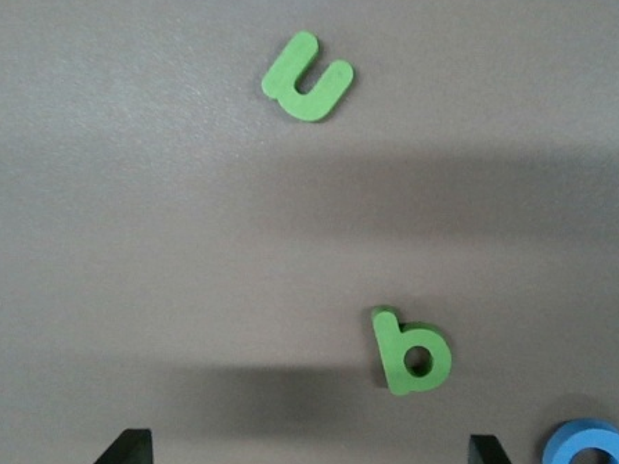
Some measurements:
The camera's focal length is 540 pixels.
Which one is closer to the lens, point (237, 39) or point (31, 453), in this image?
point (237, 39)
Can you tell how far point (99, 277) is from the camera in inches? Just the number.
7.8
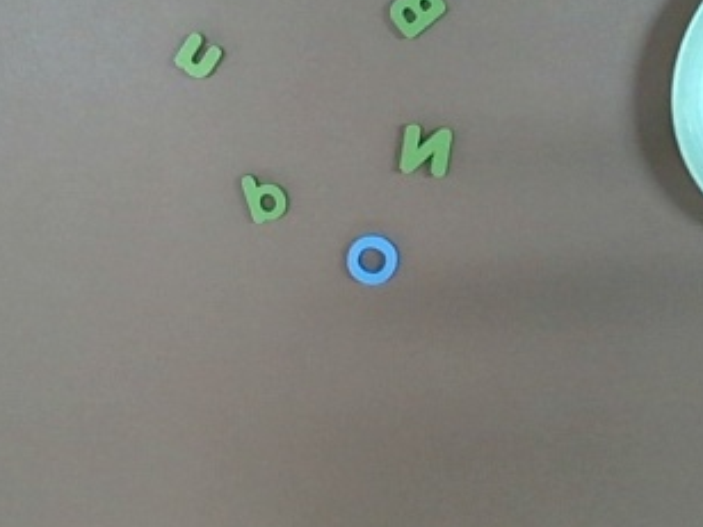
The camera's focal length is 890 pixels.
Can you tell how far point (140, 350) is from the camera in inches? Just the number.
23.6
